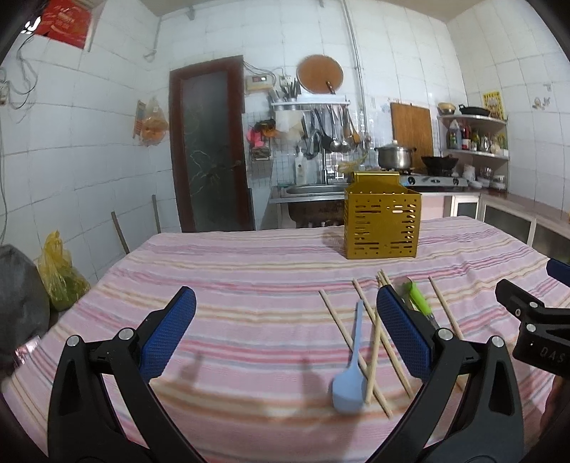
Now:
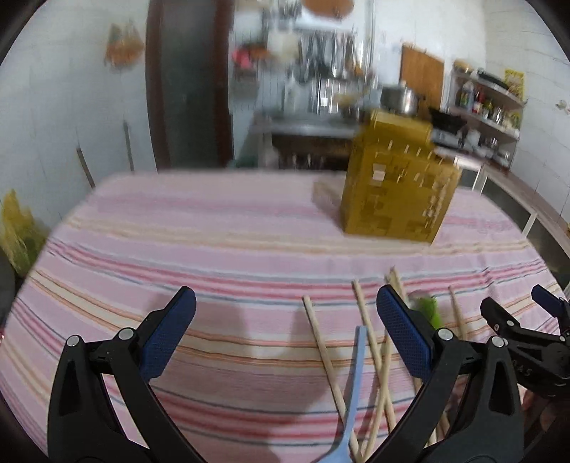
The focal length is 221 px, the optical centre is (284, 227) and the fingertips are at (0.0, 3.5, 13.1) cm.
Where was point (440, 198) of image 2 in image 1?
[412, 219]
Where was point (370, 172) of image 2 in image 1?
[355, 211]
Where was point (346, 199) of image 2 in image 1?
[345, 237]
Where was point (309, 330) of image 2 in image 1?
[324, 305]
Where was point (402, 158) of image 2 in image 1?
[375, 196]
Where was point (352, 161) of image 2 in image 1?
[345, 208]
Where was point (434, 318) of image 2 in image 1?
[413, 291]
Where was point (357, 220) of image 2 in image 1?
[353, 247]
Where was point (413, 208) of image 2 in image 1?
[393, 231]
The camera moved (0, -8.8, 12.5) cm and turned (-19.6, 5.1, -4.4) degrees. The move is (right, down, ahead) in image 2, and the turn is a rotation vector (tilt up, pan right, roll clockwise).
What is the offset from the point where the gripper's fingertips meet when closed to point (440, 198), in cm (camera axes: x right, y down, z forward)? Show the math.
Match in image 1: (412, 219)
Lens distortion: too large to triangulate
Depth ≈ 24.7 cm
Right of the camera ≈ 21.5 cm
Down from the camera ≈ -3.9 cm
From the fingertips = (right, down, depth) − fingertips = (21.5, -3.9, 24.7) − (0.0, 3.5, 13.1) = (21.5, -7.4, 11.6) cm
Is that point where the fingertips would close? no
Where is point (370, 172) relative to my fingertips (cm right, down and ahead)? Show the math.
Match in image 1: (355, 211)
Lens distortion: too large to triangulate
Depth ≈ 24.5 cm
Right of the camera ≈ 10.3 cm
Down from the camera ≈ -6.5 cm
From the fingertips = (right, down, depth) − fingertips = (10.3, -6.5, 24.5) − (0.0, 3.5, 13.1) = (10.3, -10.0, 11.4) cm
Is that point where the fingertips would close? no
